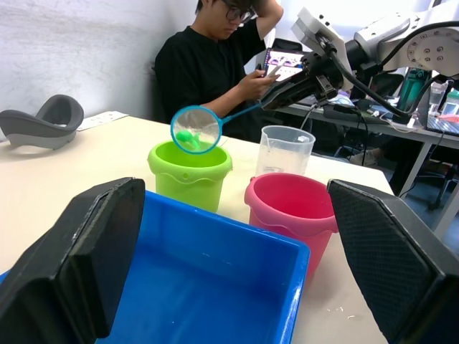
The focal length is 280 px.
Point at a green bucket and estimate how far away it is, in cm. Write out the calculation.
Pixel: (188, 178)
Edges: (147, 157), (223, 182)
Apparent size = sqrt((223 - 147)**2 + (182 - 157)**2) = 80 px
True size ~ 10.8 cm
Depth = focal length * true size / apparent size = 280 * 10.8 / 80 = 37.8 cm
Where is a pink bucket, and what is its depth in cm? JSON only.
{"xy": [290, 204], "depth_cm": 38.6}
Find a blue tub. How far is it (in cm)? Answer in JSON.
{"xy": [212, 279], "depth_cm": 30.1}
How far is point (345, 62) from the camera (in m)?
0.348
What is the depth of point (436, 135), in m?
1.164
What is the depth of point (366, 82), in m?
0.393
